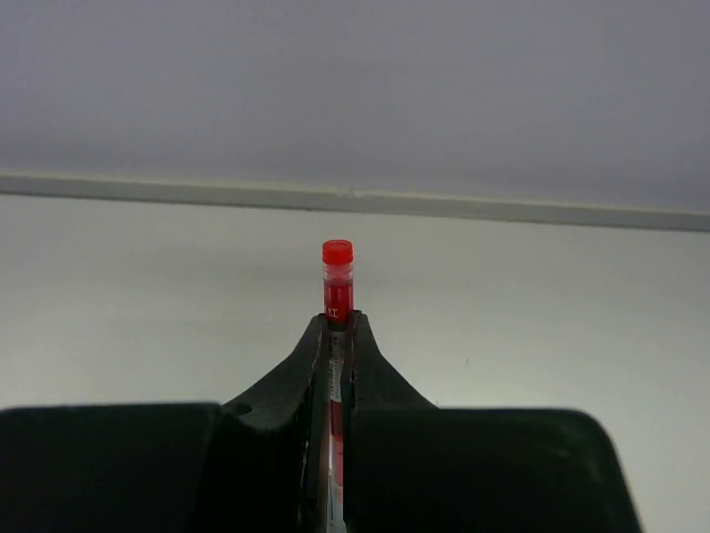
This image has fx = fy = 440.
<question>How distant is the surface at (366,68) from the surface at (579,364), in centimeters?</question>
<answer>29.0</answer>
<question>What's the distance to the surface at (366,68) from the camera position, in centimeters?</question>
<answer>35.1</answer>
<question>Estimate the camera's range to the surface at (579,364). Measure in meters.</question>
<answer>0.342</answer>
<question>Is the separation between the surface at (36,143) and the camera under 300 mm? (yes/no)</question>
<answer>no</answer>
